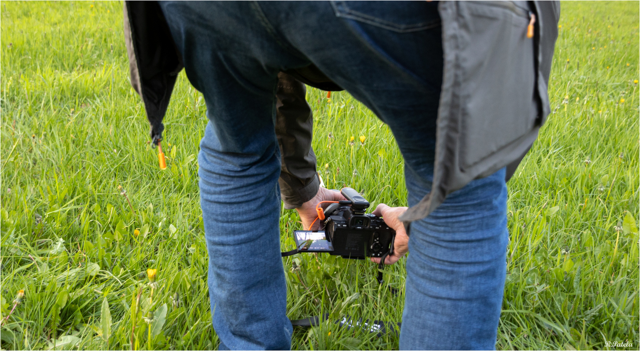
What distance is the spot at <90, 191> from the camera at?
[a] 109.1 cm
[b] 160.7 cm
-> b
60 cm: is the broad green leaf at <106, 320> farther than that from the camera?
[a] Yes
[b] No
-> a
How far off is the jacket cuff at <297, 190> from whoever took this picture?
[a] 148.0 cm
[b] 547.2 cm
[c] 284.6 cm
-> a
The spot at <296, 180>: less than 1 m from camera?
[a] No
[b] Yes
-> a
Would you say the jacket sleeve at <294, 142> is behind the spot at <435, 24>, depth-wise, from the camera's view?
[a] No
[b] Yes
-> b
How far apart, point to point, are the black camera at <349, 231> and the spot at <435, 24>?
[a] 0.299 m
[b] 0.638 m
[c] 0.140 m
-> b
